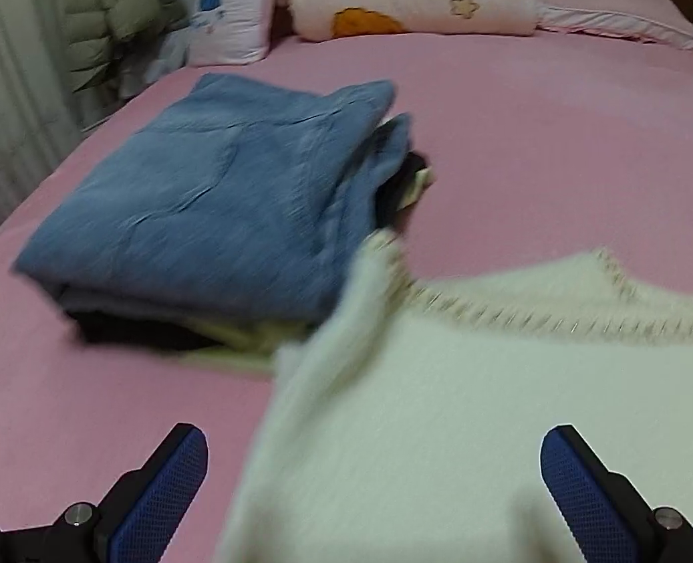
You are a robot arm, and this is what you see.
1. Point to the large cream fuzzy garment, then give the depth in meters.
x=504, y=429, 0.187 metres
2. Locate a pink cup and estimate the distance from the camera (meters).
I don't see the pink cup anywhere in the frame.
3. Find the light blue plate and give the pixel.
This photo doesn't show any light blue plate.
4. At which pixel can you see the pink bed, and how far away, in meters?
x=571, y=142, 0.410 metres
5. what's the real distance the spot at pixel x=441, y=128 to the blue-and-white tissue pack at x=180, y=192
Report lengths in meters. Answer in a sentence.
I don't see a blue-and-white tissue pack.
